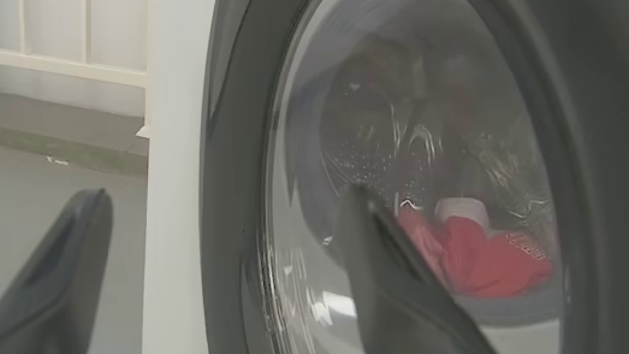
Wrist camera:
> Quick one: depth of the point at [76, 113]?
About 139.9 cm.
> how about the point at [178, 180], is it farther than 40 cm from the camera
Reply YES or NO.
YES.
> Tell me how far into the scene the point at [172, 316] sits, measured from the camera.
About 59.7 cm.
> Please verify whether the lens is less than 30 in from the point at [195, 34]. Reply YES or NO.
YES.
